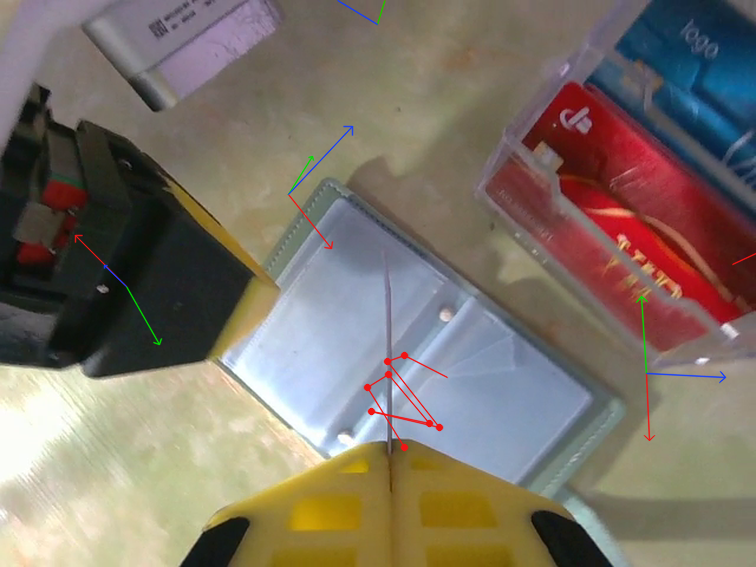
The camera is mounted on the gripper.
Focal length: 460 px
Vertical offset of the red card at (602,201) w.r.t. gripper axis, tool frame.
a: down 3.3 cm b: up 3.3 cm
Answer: b
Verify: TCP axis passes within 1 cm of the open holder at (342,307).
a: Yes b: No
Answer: b
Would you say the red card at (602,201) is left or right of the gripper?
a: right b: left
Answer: a
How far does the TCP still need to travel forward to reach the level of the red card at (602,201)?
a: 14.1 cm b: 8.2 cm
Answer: b
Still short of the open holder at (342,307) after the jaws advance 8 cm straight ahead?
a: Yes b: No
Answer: a
